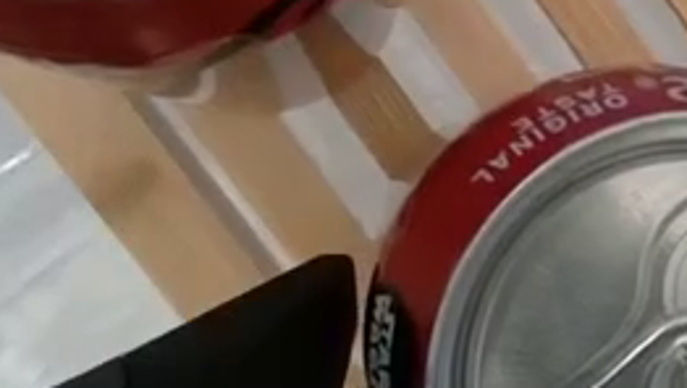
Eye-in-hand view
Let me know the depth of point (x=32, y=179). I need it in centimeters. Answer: about 37.9 cm
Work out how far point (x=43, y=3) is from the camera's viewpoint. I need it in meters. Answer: about 0.087 m
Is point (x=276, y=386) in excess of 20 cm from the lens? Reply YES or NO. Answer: NO
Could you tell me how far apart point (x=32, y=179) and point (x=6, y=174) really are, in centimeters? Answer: about 1.0 cm
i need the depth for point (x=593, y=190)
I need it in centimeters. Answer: about 9.0 cm
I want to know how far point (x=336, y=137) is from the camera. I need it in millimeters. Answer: about 207 mm
